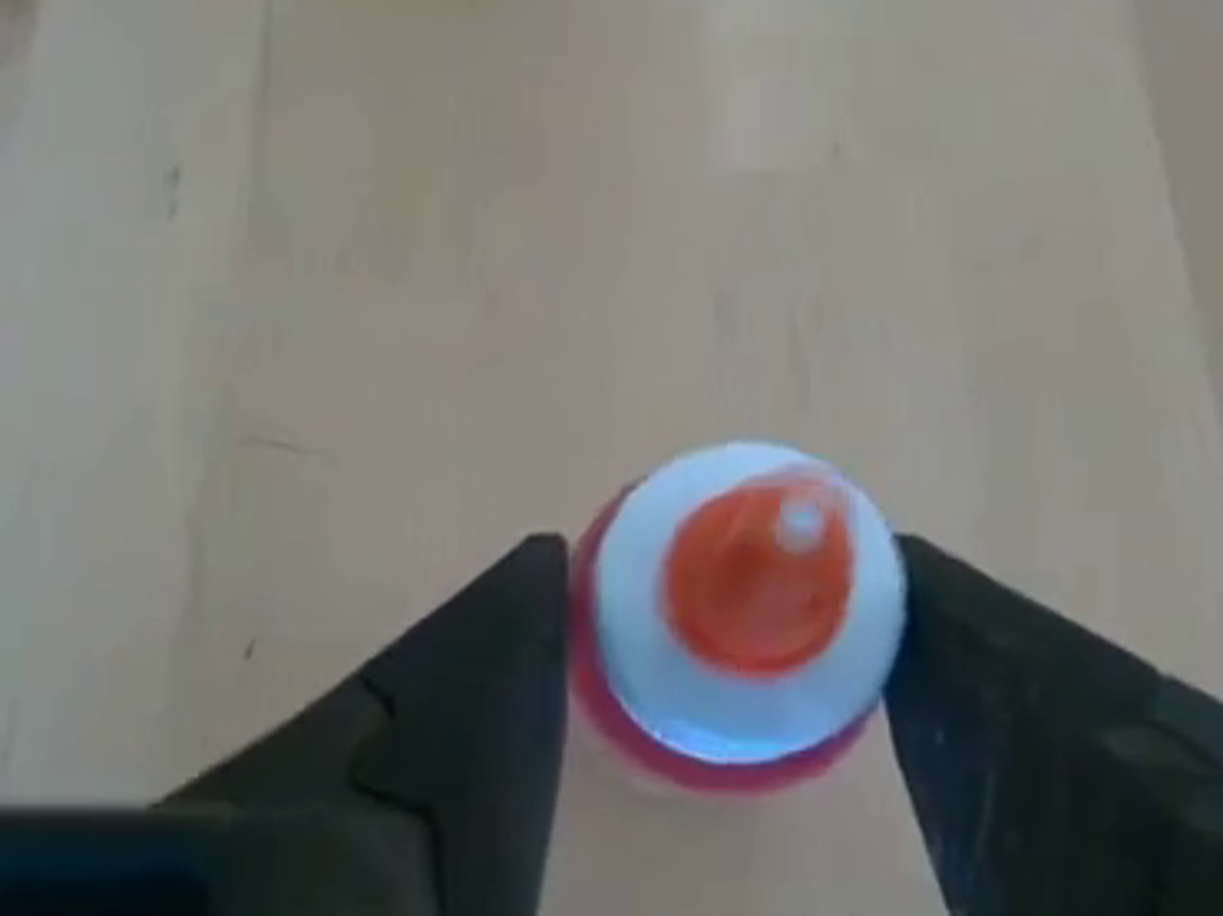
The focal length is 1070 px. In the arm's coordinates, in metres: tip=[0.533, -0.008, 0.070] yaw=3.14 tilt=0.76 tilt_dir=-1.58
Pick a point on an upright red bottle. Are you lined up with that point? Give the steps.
Upright red bottle: pixel (742, 613)
Where the gripper would land if it went straight down: (722, 595)
Error right in the image ≈ 0.000 m
Error up in the image ≈ -0.006 m
Image right, in the arm's axes = (cos(yaw), sin(yaw)) = (cos(3.14), sin(3.14)) = (-1.000, 0.002)
Image up, in the arm's axes = (-sin(yaw), cos(yaw)) = (-0.002, -1.000)
Move = error right · image right + error up · image up = 0.000 · (-1.000, 0.002) + (-0.006) · (-0.002, -1.000) = (0.000, 0.006) m
New position = tip + move = (0.533, -0.008) + (0.000, 0.006) = (0.533, -0.002) m
Distance to move = √(0.000² + 0.006²) = 0.006 m
Lined up (within 0.02 m)? 0.006 < 0.02, so yes
